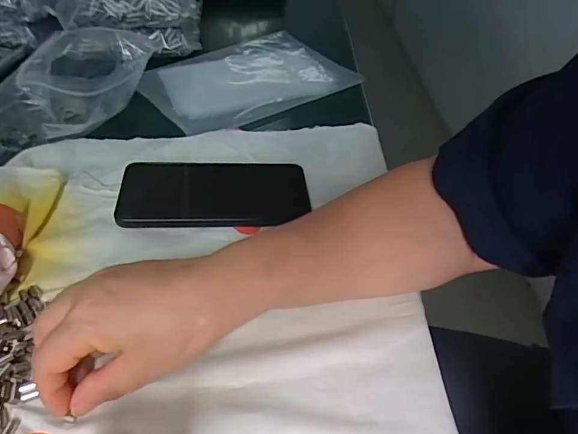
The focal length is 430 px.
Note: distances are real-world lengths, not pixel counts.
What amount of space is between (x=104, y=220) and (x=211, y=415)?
0.20 meters

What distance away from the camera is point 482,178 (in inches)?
10.55

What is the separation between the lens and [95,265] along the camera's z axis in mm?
331

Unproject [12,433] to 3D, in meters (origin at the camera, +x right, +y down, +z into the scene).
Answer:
(-0.153, 0.120, 0.239)

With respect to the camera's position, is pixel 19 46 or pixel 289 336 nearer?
pixel 289 336

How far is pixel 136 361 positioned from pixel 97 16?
50.9 centimetres

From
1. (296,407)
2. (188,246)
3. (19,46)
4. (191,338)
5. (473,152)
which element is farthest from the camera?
(19,46)

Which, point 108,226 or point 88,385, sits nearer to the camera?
point 88,385

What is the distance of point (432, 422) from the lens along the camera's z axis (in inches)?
9.96

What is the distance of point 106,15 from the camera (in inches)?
22.17

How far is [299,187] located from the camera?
0.42 meters

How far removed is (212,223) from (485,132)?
0.705 ft

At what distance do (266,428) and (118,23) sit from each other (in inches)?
21.49

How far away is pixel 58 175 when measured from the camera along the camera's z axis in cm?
38.9

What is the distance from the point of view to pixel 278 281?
9.76 inches

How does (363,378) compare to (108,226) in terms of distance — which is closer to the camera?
(363,378)

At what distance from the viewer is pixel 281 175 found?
1.364ft

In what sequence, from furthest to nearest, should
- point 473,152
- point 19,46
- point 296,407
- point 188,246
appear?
point 19,46
point 188,246
point 473,152
point 296,407

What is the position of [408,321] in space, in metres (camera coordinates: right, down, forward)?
(0.085, 0.074, 0.304)

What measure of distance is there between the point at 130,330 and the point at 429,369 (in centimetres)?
18.8

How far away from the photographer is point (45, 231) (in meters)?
0.35

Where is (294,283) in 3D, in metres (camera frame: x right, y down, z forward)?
(0.003, 0.039, 0.254)

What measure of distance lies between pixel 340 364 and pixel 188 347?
0.10 m
